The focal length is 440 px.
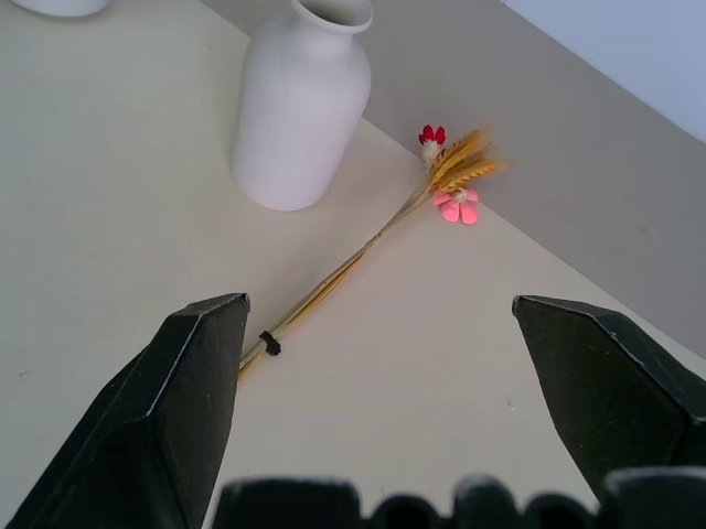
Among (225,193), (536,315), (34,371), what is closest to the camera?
(536,315)

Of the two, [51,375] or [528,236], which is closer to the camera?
[51,375]

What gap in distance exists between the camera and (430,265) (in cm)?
36.6

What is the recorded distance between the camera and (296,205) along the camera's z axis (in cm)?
33.1

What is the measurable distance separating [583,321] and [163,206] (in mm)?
297

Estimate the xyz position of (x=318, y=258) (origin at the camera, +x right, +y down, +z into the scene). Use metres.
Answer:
(-0.022, -0.004, 0.331)

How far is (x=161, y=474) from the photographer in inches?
2.37

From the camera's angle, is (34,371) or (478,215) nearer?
(34,371)

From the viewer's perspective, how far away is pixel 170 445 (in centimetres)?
6.2

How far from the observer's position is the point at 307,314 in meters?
0.299

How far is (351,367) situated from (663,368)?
0.772 feet

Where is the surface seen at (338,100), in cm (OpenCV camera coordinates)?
(-0.5, -9.7, 25.7)

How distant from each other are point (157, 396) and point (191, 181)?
0.299 m

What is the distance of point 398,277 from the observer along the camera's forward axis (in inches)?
13.62

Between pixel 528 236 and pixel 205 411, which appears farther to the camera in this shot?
pixel 528 236

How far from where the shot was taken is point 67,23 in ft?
1.229

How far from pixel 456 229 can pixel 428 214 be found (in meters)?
0.029

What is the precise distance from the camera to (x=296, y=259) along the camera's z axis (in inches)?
12.77

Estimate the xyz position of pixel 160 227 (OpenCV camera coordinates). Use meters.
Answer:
(-0.130, -0.026, 0.303)

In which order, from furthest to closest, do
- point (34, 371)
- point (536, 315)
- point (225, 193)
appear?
point (225, 193), point (34, 371), point (536, 315)

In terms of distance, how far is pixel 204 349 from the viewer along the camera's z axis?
0.243 feet

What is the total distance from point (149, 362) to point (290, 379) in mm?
212

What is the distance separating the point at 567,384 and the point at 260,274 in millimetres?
249
